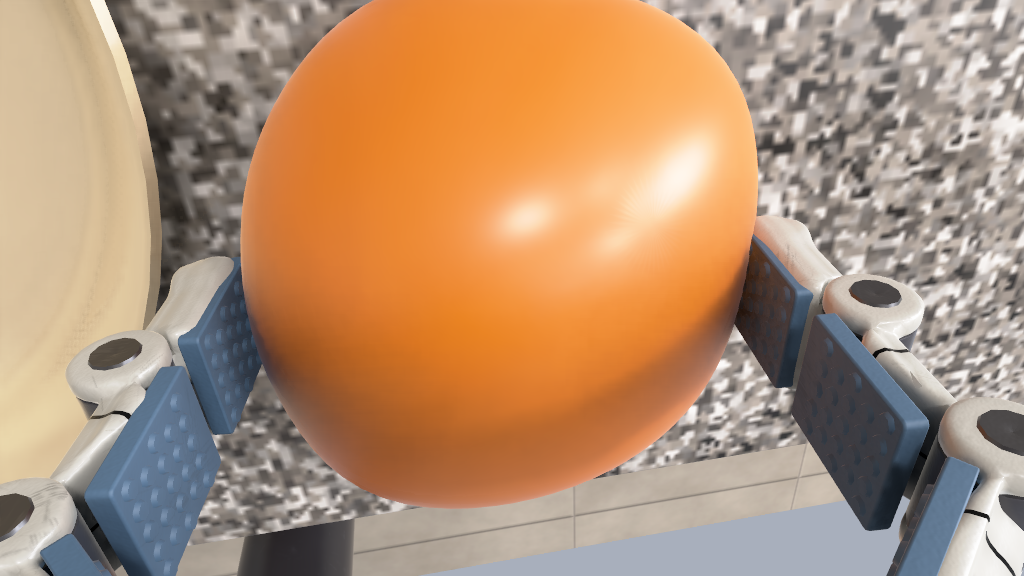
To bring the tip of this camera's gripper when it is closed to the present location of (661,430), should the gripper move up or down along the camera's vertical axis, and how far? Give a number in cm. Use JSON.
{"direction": "down", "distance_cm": 2.9}

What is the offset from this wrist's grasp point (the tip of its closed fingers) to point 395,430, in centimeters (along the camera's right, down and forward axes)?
(-1.6, 2.2, -2.8)

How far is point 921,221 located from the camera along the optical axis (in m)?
0.262

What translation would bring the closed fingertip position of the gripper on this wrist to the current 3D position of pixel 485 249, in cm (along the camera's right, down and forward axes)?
(-0.1, -0.7, -4.3)

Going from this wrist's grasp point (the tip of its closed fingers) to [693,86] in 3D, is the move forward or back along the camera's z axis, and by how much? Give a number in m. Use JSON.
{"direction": "back", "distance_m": 0.024}

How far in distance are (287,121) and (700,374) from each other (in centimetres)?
9.2

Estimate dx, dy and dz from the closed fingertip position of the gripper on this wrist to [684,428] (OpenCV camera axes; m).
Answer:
(0.079, 0.061, 0.159)

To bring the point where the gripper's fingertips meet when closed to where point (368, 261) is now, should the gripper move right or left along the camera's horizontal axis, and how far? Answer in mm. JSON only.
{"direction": "left", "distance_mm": 18}

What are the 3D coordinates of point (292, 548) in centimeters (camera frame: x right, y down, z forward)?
(-21.7, 25.7, 67.3)

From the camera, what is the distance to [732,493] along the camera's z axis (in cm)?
176.7

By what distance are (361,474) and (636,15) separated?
0.100 metres

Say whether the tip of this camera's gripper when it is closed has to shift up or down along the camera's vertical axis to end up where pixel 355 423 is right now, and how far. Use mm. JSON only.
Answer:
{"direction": "down", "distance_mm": 22}

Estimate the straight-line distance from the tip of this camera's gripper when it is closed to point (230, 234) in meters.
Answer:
0.120

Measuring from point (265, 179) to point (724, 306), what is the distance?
0.280 ft

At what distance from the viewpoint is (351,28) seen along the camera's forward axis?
0.423 ft

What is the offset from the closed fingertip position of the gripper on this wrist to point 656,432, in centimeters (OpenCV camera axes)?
(3.3, 2.9, 0.2)

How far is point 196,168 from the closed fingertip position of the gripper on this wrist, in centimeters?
12.1

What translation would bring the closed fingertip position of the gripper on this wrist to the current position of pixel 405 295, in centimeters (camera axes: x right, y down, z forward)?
(-1.2, 0.0, -4.1)

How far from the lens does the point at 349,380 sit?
10.7 cm

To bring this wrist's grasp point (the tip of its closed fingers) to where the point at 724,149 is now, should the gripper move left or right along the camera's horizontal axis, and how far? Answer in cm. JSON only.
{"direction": "right", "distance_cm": 3.9}
